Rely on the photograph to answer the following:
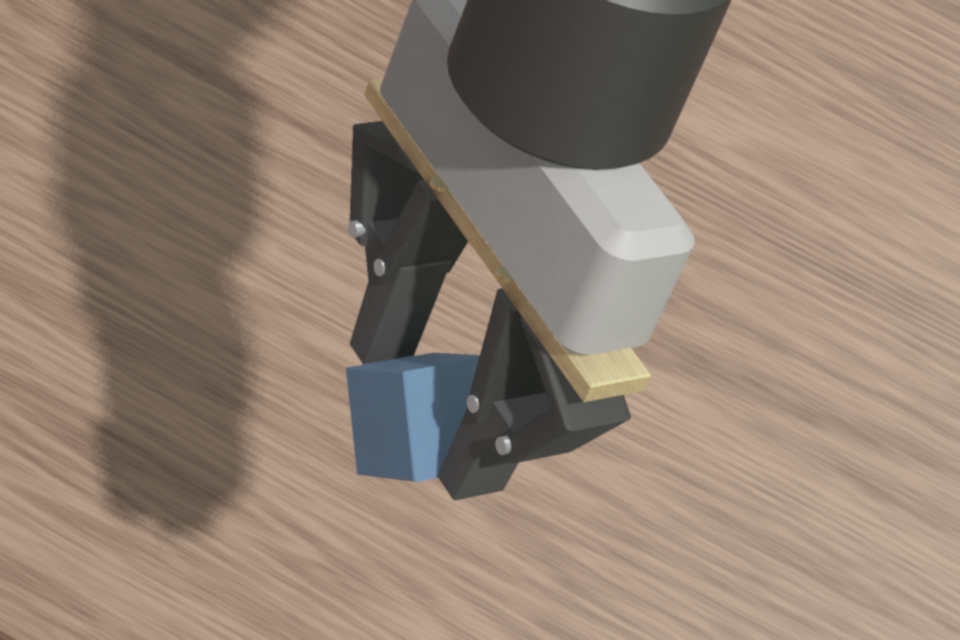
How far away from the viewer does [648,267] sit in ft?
2.301

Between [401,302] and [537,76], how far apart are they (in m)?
0.118

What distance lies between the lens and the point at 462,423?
76.6cm

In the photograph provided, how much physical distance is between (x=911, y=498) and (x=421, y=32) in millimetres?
355

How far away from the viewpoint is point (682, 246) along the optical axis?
705 mm

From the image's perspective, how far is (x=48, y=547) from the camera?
1.028 m

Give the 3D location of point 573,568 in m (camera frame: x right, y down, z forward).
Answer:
(0.032, 0.085, 1.026)

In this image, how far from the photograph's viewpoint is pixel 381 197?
79.1cm

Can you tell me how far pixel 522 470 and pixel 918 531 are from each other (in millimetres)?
138

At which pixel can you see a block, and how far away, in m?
(408, 413), 0.775 m

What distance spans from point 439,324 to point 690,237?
0.347m

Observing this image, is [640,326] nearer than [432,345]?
Yes

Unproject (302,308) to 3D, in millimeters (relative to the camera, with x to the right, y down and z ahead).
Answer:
(-62, -4, 1049)

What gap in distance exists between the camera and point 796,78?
3.514 ft

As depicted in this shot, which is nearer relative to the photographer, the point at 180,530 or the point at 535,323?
the point at 535,323

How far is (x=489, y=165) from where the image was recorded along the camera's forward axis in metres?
0.730

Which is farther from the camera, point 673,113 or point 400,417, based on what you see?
point 400,417

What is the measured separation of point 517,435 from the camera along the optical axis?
742 mm
